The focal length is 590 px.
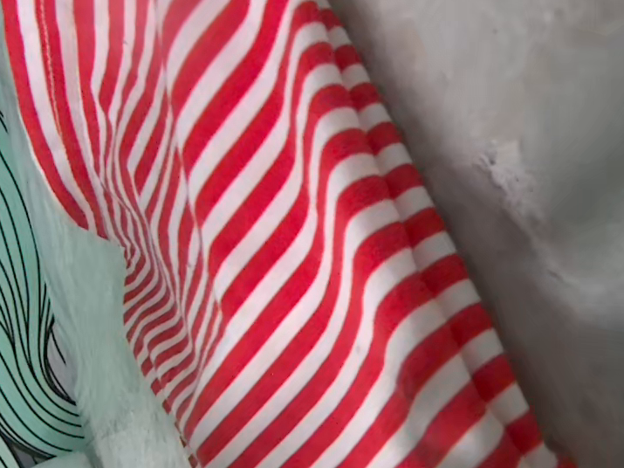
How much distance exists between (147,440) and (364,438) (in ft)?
1.035

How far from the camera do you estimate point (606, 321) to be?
0.081m

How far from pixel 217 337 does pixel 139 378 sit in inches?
9.70

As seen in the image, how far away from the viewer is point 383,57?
11.5 centimetres

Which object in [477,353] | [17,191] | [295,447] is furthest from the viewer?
[17,191]

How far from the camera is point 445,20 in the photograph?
97mm

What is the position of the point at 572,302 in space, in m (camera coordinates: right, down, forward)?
(0.041, 0.010, 0.086)

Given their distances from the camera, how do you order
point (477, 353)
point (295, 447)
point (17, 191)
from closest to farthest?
1. point (477, 353)
2. point (295, 447)
3. point (17, 191)

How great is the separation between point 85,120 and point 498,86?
15.6cm

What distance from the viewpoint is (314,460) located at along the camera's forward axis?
0.441 feet

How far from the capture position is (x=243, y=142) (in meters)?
0.138

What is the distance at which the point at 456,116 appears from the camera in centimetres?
10.0

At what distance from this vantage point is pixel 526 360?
98 mm

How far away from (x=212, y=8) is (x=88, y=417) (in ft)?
1.803

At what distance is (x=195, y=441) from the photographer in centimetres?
18.3

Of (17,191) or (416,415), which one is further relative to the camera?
(17,191)

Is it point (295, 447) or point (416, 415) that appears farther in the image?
point (295, 447)

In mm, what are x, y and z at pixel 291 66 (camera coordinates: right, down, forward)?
(-3, -32, 121)

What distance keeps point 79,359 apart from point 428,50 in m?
0.536

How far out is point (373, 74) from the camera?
11.9 cm

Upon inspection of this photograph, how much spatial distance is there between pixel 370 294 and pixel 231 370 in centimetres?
6.3

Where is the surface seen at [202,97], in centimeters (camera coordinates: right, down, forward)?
(-2.3, -3.0, 14.3)
